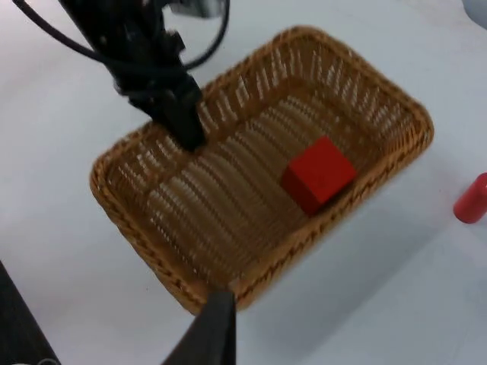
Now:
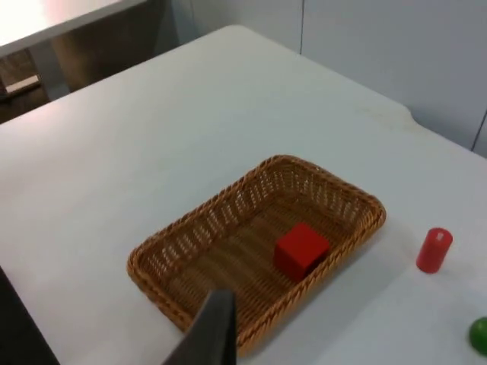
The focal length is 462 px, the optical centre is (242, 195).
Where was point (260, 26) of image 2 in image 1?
out of view
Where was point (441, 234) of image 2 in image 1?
out of view
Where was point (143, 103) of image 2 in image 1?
out of view
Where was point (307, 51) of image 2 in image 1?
out of view
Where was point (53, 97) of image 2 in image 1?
out of view
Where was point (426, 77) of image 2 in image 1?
out of view
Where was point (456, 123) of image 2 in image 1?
out of view
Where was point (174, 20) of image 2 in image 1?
out of view
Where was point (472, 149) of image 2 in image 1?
out of view
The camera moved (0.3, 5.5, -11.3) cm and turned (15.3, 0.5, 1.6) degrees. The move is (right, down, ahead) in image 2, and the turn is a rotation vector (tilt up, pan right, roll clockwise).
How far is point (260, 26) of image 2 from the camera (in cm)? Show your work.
In image 1: out of view, so can't triangulate
Depth ≈ 105.6 cm
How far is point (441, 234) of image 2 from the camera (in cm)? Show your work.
In image 1: out of view, so can't triangulate
Depth ≈ 55.4 cm
